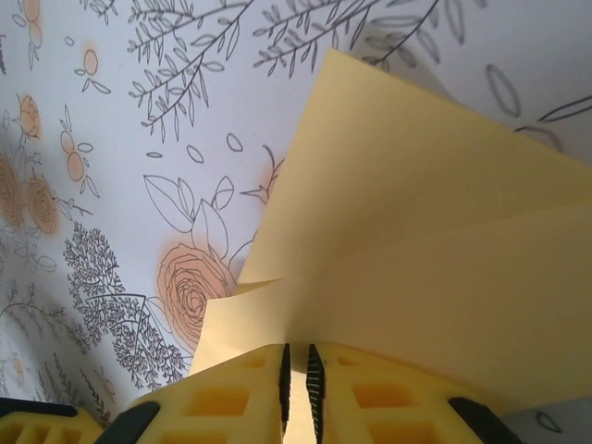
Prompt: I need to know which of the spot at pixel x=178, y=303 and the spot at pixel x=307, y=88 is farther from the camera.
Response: My answer is the spot at pixel x=178, y=303.

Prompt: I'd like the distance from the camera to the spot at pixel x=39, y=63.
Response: Roughly 5.6 inches.

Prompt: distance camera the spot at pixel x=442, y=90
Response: Depth: 2.5 inches.

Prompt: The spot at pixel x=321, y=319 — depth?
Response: Looks like 3.4 inches.

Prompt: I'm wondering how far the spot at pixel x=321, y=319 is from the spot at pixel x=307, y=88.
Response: About 2.1 inches, straight-line.

